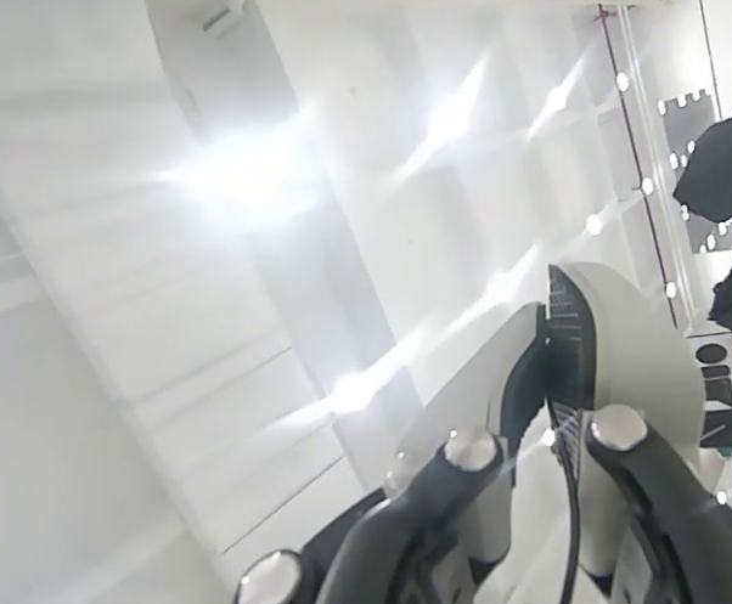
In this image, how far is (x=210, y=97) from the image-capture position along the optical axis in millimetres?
6480

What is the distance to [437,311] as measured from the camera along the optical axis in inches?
249.76

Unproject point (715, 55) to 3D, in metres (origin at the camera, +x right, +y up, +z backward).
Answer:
(5.083, 3.720, -6.832)

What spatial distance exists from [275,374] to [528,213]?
3589mm

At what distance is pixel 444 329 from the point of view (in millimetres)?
6334

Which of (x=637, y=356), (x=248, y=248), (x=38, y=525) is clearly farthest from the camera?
(x=248, y=248)

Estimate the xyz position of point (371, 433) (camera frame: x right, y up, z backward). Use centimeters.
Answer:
(13.1, -140.5, -609.4)

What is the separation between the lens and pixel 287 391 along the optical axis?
6193mm

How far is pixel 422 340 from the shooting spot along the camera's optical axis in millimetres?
6259

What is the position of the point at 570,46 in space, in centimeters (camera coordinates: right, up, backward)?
(303.1, 386.6, -757.1)

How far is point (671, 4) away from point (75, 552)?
32.250 feet

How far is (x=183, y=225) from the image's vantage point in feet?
20.354

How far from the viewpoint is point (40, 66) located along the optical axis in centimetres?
572.3

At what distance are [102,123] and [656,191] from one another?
665.9 centimetres

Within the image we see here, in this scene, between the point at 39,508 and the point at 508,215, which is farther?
the point at 508,215

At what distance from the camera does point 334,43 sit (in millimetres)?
6514

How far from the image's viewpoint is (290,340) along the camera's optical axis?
6.282m

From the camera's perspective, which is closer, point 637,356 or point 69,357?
point 637,356

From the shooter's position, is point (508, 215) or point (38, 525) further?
point (508, 215)

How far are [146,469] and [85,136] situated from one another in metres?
3.054

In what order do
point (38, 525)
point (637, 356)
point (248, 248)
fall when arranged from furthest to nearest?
point (248, 248)
point (38, 525)
point (637, 356)

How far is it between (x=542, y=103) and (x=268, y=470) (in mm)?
5701

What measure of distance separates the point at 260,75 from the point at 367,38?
1.287m
